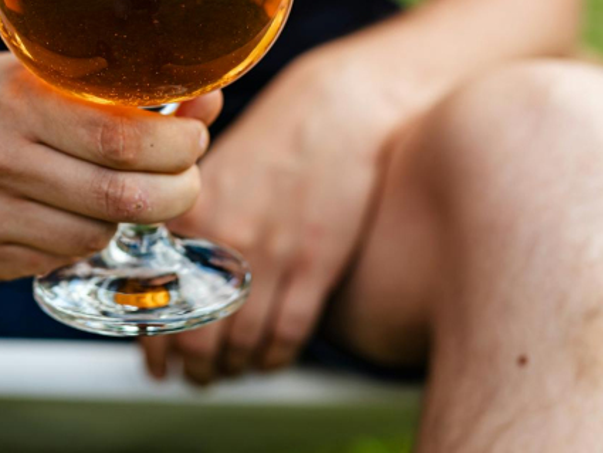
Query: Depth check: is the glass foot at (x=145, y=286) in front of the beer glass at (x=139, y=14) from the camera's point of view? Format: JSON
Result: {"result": false}
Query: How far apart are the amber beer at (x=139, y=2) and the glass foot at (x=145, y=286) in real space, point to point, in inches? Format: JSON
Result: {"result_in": 5.4}
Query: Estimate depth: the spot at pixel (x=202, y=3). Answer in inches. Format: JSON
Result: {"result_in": 23.6}
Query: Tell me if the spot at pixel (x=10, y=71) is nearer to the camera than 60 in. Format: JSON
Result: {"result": true}
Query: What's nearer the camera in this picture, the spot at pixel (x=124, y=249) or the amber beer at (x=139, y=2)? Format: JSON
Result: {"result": "amber beer at (x=139, y=2)"}
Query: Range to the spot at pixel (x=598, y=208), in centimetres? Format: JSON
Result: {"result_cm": 67.8}
